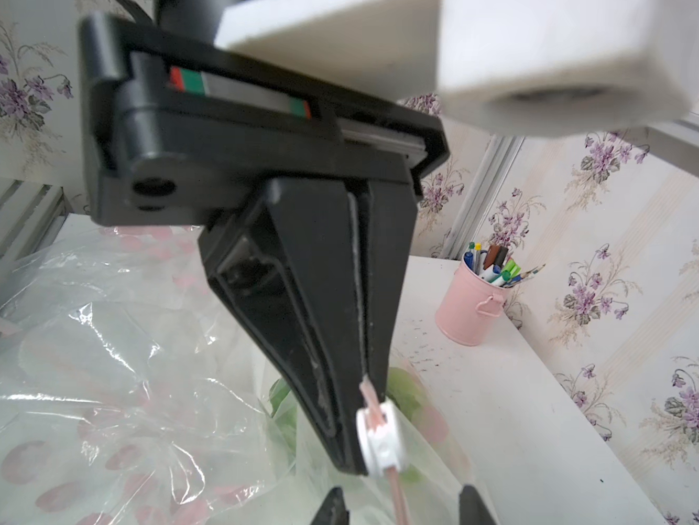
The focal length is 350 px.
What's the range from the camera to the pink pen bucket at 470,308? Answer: 554 millimeters
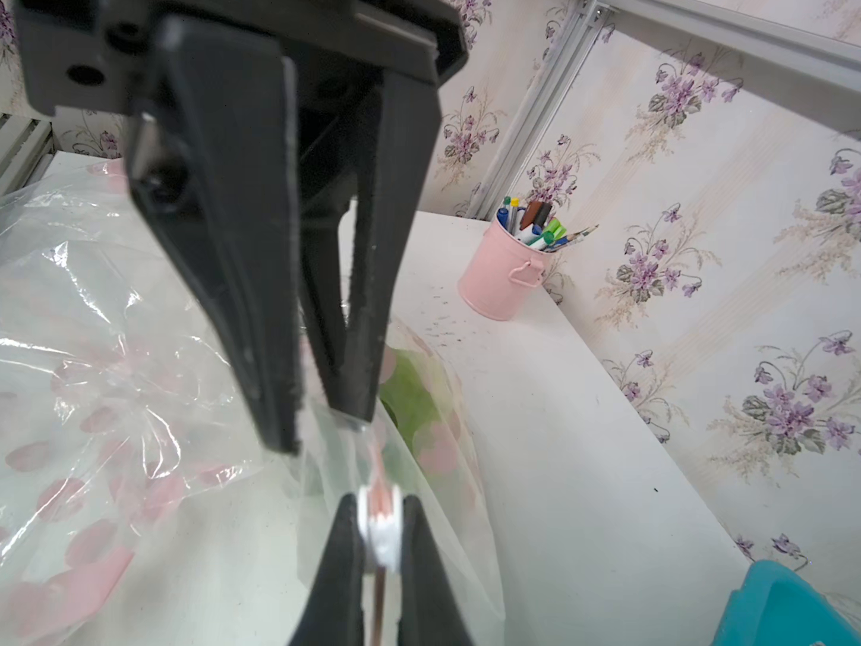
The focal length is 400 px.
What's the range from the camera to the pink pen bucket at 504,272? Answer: 524 millimeters
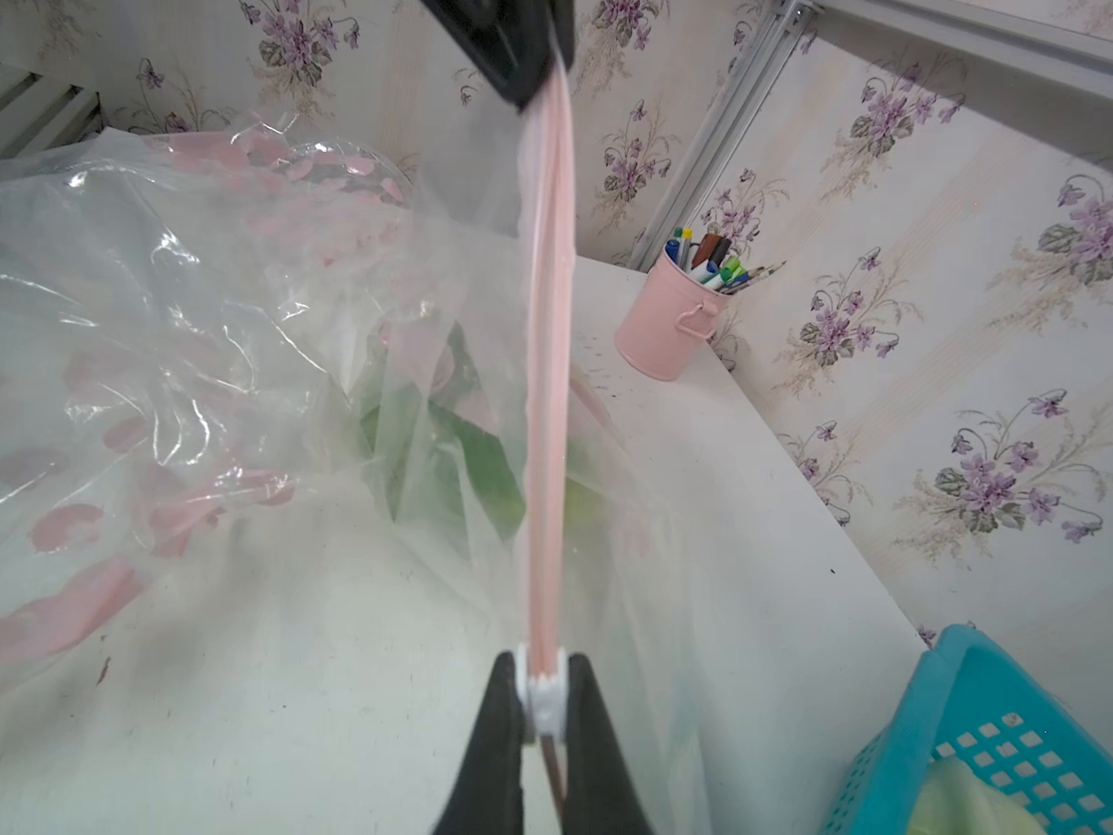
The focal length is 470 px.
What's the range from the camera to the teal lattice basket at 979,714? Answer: 286 millimeters
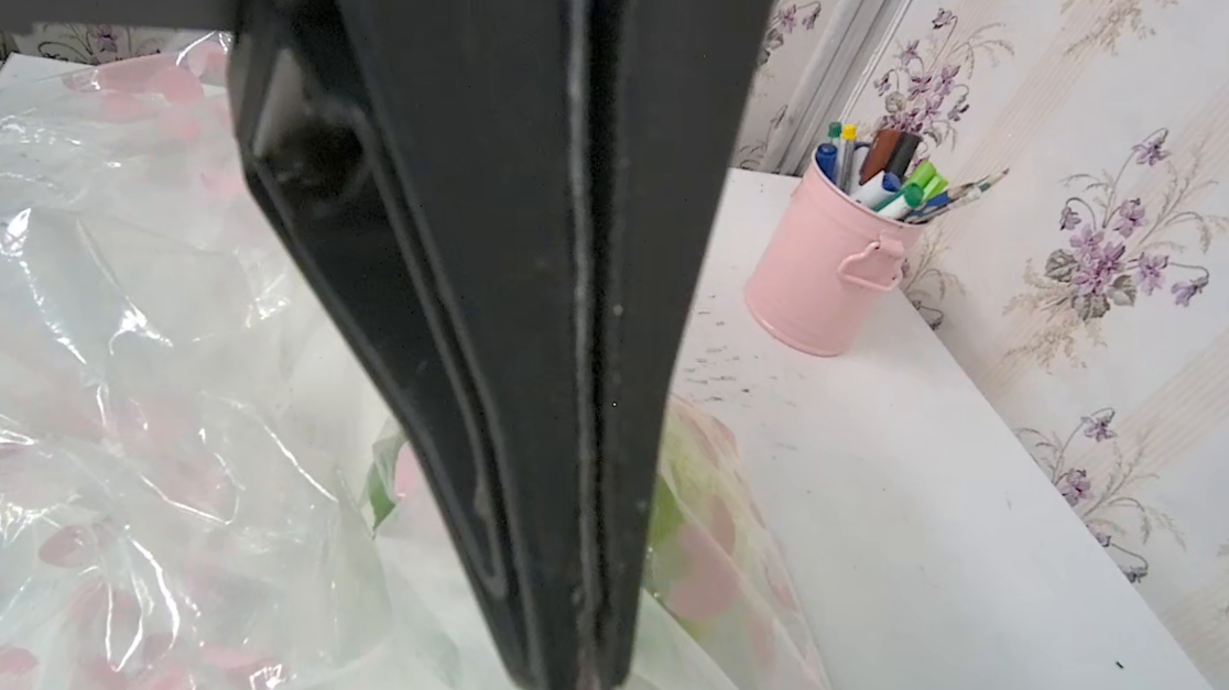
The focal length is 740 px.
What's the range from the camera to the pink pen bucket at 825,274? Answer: 522 millimeters
